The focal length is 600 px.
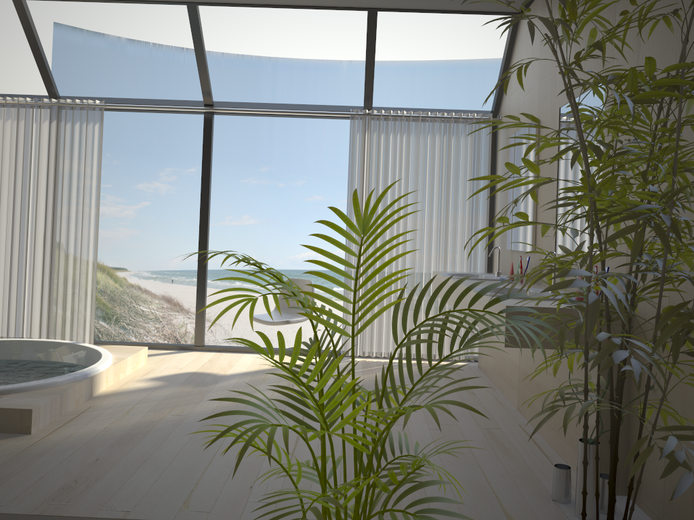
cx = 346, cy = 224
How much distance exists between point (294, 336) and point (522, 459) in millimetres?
12828

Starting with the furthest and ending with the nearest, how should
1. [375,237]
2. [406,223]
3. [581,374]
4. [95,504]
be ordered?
1. [406,223]
2. [581,374]
3. [95,504]
4. [375,237]

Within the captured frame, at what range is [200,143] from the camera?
49.4ft

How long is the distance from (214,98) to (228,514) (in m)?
13.9

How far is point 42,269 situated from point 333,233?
1056 centimetres

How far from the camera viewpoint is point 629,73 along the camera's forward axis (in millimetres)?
1169

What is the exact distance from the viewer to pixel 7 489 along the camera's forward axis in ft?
7.72

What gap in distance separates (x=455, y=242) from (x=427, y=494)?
110 inches

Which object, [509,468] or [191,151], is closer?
[509,468]

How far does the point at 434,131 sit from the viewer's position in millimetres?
5029

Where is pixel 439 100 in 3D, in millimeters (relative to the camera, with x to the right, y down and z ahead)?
(2336, -3121, 15147)

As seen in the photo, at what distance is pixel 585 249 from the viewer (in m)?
3.07

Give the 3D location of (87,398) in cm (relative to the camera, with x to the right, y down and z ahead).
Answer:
(-155, 104, 359)

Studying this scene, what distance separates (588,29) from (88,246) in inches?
164

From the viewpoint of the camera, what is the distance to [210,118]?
518 centimetres

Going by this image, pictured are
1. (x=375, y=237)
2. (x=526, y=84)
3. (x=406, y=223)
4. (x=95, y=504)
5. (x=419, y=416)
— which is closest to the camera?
(x=375, y=237)

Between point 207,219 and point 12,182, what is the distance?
1673mm

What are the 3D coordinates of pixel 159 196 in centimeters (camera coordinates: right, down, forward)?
(-460, -69, 1471)

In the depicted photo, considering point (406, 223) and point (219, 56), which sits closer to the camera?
point (406, 223)

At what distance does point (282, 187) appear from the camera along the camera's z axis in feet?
50.6

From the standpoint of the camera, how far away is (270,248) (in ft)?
50.5

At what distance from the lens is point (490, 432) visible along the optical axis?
3.27m
